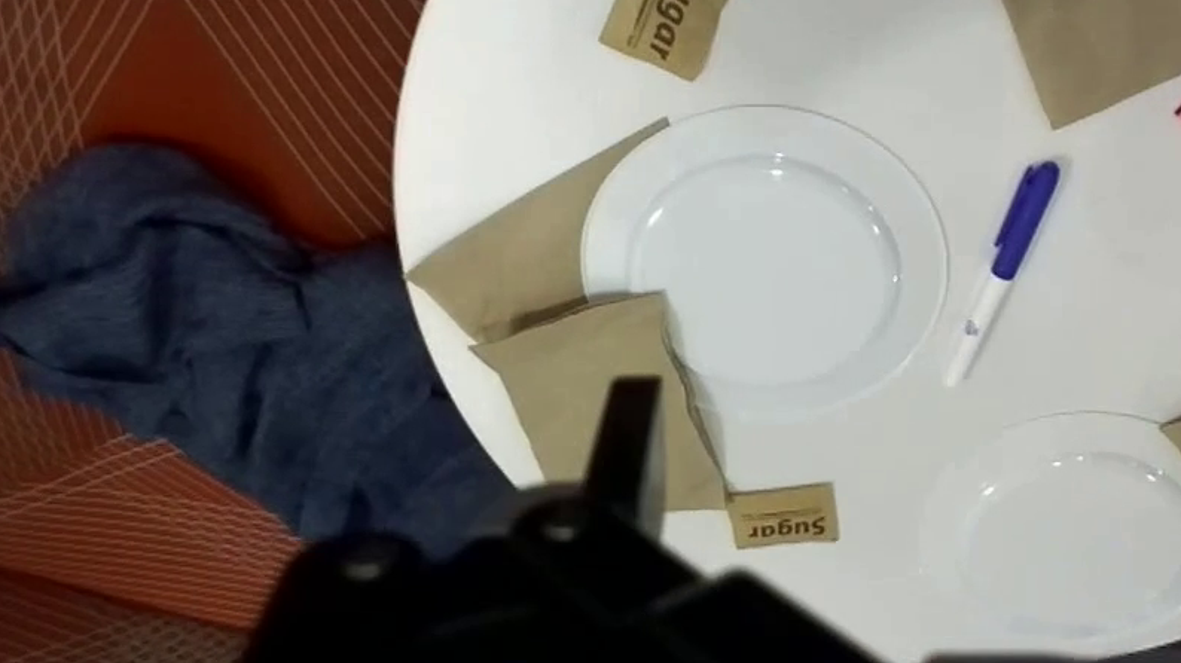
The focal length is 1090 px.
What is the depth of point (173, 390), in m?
0.943
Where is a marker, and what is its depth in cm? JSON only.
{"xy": [1041, 177], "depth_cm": 52.2}
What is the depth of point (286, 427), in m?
0.947
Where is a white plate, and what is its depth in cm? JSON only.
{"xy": [763, 219], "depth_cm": 55.2}
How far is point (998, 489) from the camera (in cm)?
63.8
